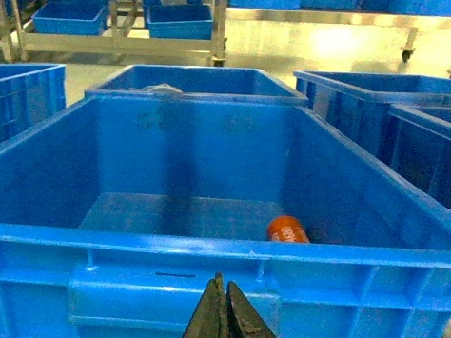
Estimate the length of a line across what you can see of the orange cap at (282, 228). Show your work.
Physical span: about 4.3 cm
Edges: (267, 228), (303, 229)
Span in pixels = sqrt((303 - 267)^2 + (229 - 228)^2) = 36 px
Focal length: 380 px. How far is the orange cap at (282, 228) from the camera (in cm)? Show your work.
Depth = focal length * physical span / span in pixels = 380 * 4.3 / 36 = 45.4 cm
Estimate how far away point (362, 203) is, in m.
0.316
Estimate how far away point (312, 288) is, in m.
0.193
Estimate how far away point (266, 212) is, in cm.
57.9
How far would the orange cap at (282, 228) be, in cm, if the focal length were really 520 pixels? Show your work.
Depth = focal length * physical span / span in pixels = 520 * 4.3 / 36 = 62.1 cm
